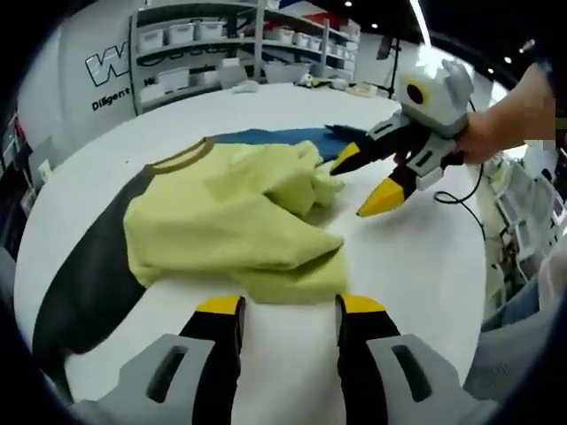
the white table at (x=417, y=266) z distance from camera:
154 millimeters.
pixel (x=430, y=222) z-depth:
200 millimeters.
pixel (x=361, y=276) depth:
148 millimeters.
